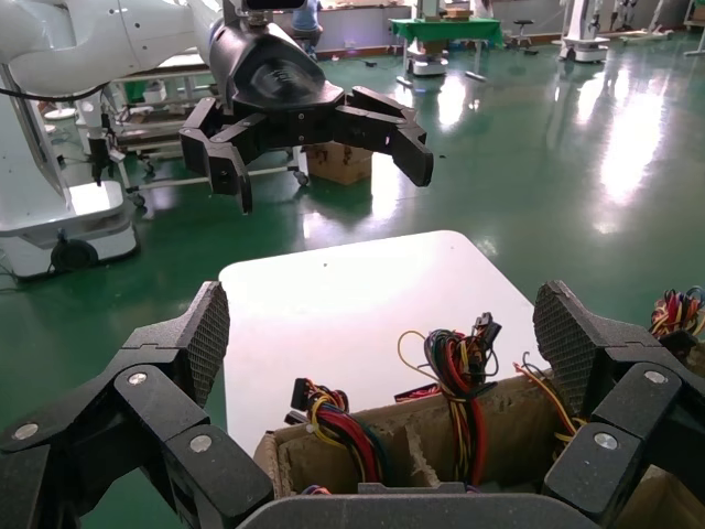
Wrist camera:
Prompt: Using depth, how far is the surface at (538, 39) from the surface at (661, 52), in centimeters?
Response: Roughly 138.5 centimeters

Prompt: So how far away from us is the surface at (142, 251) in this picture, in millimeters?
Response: Roughly 2118 millimeters

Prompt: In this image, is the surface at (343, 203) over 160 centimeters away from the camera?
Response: Yes

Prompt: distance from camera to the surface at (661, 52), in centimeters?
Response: Roughly 556.2 centimeters

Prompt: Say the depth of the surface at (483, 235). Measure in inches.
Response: Roughly 88.0 inches

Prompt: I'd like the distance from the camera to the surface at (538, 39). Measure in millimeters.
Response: Roughly 5757 millimeters

